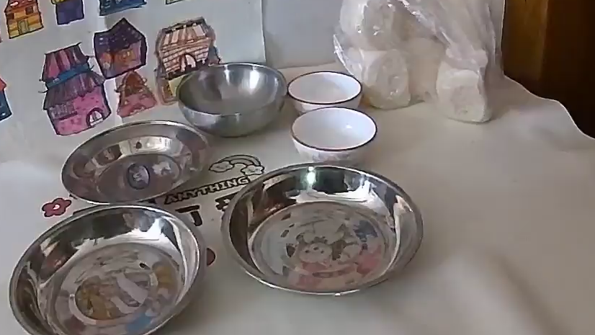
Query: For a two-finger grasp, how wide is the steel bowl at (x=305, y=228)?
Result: ~17 cm.
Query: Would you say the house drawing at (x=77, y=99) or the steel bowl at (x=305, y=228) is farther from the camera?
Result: The house drawing.
